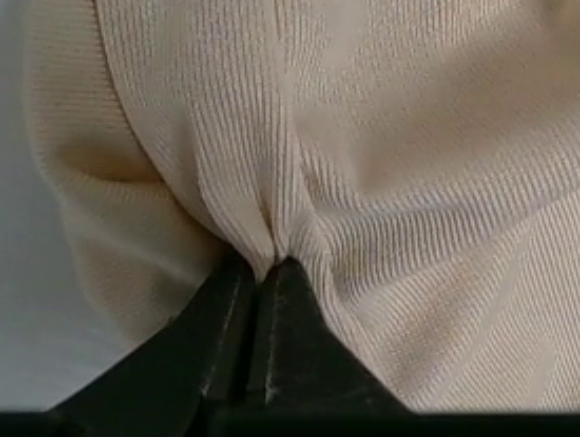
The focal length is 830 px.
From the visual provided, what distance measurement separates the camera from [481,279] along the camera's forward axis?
16.7 centimetres

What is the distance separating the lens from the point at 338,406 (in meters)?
0.083

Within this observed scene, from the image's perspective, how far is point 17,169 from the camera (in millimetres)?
137

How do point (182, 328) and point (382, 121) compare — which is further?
point (382, 121)

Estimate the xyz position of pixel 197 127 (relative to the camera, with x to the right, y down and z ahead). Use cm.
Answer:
(-1.5, -1.4, 13.1)

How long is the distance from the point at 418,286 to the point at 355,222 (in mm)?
26

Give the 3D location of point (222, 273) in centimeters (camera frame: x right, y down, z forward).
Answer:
(-1.1, 0.9, 13.4)

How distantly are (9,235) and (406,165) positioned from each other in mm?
69

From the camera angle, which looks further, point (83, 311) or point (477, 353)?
point (477, 353)

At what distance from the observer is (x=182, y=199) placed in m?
0.139

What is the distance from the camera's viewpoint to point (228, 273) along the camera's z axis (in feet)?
0.439

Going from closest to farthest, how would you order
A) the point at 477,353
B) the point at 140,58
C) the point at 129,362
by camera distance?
the point at 129,362 → the point at 140,58 → the point at 477,353

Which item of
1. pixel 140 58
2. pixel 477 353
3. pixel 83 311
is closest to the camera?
pixel 140 58

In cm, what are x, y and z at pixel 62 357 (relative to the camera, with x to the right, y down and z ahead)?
(-4.3, 2.6, 15.9)

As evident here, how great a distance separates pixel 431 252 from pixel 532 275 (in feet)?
0.109

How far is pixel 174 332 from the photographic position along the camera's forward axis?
0.107m

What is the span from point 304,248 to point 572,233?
2.45 inches

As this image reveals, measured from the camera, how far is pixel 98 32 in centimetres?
12.7

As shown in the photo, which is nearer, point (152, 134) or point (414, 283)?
point (152, 134)

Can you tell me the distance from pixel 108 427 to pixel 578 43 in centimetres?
10.8

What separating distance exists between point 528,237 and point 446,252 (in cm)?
2.4

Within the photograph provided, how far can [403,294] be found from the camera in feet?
0.533

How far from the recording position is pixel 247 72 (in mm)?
128
